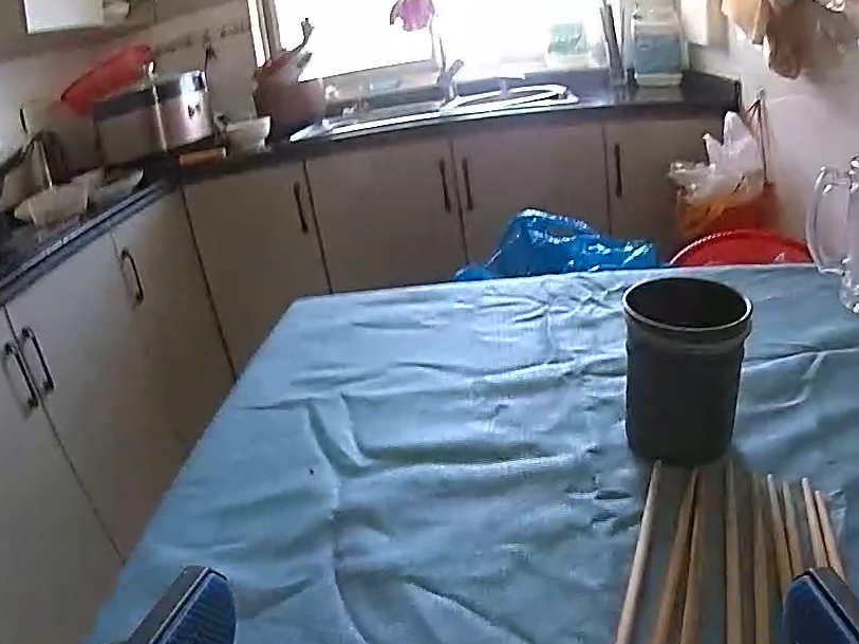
Which side edge of the image is the dark holder cup close to, left or right? Right.
Suppose a robot must pull the dark holder cup, not push it, so it lines up with the image centre. Which side of the dark holder cup should the gripper hold, left or right? Left.
